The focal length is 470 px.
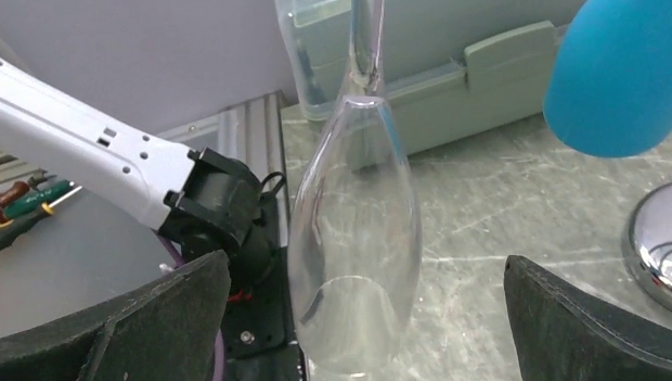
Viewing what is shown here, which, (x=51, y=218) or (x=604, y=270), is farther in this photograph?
(x=51, y=218)

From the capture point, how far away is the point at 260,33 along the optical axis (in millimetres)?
649

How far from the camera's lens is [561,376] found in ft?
0.312

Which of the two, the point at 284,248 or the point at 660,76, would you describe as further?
the point at 284,248

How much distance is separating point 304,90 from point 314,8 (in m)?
0.084

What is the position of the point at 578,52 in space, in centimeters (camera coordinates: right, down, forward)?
(14.0, -8.0, 26.1)

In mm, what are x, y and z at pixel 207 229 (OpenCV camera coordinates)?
(-106, 33, 403)

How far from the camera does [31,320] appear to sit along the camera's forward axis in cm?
56.7

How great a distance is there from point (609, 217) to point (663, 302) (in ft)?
0.316

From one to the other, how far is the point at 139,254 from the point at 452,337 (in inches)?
15.16

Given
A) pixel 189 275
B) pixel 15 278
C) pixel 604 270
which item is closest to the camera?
pixel 189 275

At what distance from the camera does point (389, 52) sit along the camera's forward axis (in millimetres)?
454

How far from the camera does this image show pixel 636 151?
0.276m

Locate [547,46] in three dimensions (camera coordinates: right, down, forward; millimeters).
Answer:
(210, -143, 450)

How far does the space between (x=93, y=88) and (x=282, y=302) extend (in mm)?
417

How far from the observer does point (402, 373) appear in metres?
0.403

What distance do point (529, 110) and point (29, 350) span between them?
0.541 metres

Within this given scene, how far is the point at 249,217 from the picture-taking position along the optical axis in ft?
1.409

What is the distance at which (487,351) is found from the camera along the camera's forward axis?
39.2 cm

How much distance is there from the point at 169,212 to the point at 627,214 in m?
0.421

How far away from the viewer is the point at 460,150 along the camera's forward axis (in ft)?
1.797

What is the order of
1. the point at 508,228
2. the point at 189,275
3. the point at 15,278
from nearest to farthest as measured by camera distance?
the point at 189,275, the point at 508,228, the point at 15,278

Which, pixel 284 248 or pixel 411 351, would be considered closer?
pixel 411 351
